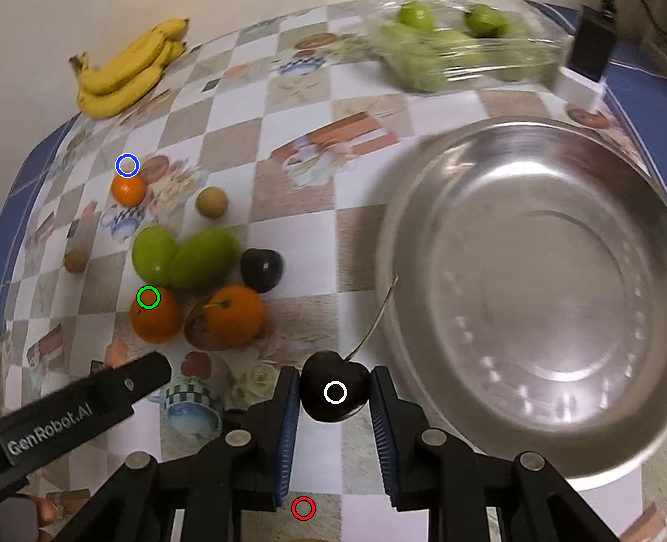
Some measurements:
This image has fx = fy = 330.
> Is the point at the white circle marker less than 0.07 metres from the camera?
No
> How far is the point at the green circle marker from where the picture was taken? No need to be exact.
About 0.20 metres
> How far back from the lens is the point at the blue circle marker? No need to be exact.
About 0.32 metres
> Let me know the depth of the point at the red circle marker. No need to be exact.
About 0.16 metres
